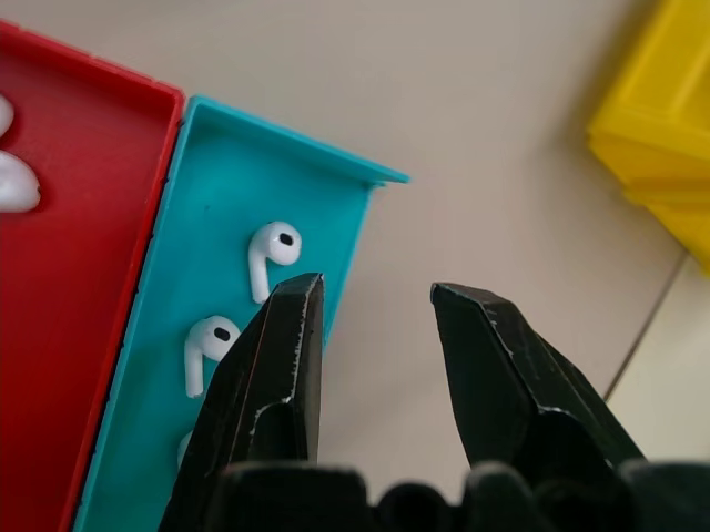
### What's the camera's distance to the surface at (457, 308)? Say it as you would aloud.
three inches

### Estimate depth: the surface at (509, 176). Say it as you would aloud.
eight inches

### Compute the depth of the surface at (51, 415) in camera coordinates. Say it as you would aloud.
six inches

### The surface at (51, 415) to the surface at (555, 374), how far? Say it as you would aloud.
six inches

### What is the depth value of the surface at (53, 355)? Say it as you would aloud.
five inches

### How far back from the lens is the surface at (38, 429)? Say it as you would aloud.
six inches

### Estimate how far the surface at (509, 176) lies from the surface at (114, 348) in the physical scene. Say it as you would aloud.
seven inches

